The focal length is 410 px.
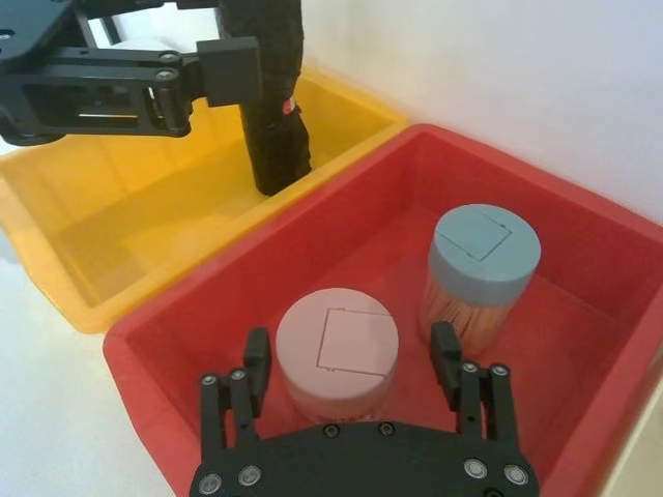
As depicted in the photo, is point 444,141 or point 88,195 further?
point 88,195

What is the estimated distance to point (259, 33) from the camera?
225mm

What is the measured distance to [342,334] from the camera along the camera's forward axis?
0.163 m

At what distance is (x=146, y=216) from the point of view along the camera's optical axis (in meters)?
0.331

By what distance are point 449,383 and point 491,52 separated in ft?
0.701

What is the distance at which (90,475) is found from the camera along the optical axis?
0.703ft

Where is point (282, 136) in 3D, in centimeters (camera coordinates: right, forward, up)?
(-3.6, 28.5, 7.9)

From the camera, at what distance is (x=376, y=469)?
3.95 inches

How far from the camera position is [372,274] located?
285 mm

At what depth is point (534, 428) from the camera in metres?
0.216

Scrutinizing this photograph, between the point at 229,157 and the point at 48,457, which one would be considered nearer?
the point at 48,457

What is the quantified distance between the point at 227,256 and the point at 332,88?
19.0cm

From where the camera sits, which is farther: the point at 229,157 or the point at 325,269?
the point at 229,157

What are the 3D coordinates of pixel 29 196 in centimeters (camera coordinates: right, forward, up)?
(-21.8, 29.0, 3.8)

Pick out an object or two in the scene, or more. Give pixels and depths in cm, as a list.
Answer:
- blue-lidded tub [484,253]: 18.9 cm

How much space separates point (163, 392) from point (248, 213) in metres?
0.105

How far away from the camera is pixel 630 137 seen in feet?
0.721
